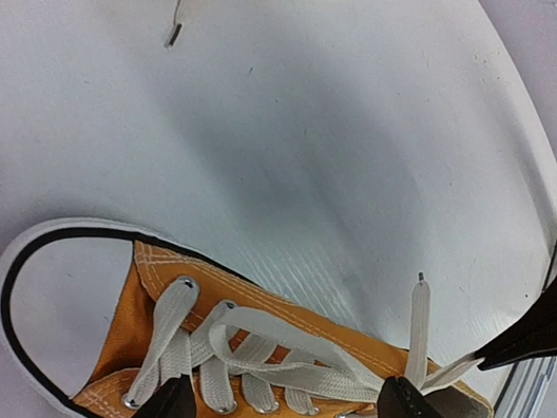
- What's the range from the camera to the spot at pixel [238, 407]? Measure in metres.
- 0.123 m
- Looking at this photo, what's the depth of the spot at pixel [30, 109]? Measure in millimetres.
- 140 mm
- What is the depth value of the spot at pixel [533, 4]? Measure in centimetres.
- 40.3 cm
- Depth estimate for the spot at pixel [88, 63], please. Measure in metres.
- 0.158 m
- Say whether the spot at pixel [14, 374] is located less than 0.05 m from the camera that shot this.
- no
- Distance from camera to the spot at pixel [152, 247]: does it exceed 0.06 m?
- yes
